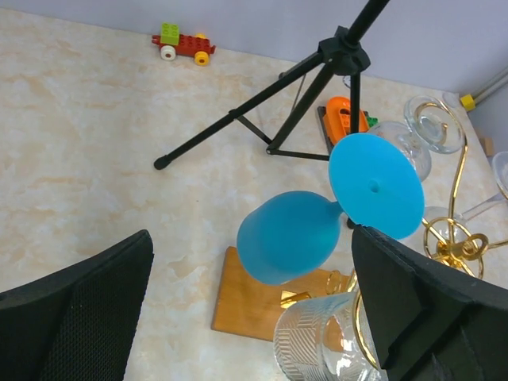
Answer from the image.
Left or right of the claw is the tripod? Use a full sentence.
Compared with the jaws, the tripod is off to the right.
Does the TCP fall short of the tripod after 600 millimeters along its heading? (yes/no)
No
